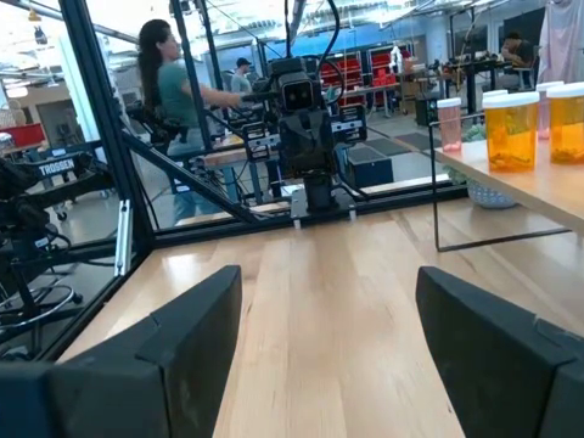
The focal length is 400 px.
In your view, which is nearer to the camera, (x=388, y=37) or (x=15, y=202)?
(x=15, y=202)

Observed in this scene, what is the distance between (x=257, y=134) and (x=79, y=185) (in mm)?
502

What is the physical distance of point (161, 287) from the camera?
0.61m

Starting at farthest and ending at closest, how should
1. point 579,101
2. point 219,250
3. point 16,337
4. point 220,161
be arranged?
point 220,161
point 219,250
point 16,337
point 579,101

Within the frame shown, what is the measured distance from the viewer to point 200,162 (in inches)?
87.12

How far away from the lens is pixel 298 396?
13.31 inches

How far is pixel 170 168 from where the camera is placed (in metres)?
0.74

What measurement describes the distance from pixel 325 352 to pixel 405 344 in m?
0.08

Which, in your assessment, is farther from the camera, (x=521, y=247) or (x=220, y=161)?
(x=220, y=161)

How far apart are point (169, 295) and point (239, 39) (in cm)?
427.0

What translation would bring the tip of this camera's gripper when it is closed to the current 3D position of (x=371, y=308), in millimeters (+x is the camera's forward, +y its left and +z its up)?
(338, -79, -84)

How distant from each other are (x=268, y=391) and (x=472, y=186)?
0.52 m

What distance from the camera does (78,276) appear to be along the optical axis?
743 millimetres

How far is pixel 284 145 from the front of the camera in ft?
1.93

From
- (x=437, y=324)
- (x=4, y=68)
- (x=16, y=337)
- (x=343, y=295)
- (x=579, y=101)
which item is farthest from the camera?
(x=4, y=68)

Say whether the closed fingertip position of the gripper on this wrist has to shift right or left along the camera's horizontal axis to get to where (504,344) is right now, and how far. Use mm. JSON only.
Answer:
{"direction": "right", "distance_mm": 25}

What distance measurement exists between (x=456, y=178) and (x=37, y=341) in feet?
2.27

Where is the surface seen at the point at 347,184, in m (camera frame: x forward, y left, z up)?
(0.815, -0.115, 0.072)

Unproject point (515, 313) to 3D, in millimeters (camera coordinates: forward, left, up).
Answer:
(73, -42, -18)

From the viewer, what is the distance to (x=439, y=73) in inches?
190.40

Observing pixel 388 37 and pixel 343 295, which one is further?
pixel 388 37

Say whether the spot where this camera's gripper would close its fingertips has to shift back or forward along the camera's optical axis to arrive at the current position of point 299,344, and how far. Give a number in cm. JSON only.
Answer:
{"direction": "forward", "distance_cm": 29.8}

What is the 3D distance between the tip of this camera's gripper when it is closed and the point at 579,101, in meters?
0.34

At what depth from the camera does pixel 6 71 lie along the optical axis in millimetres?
3952

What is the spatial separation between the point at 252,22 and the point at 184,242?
13.526ft

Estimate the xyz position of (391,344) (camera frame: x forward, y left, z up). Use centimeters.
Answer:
(38.0, -9.6, -12.2)

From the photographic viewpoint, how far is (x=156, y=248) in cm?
79.0
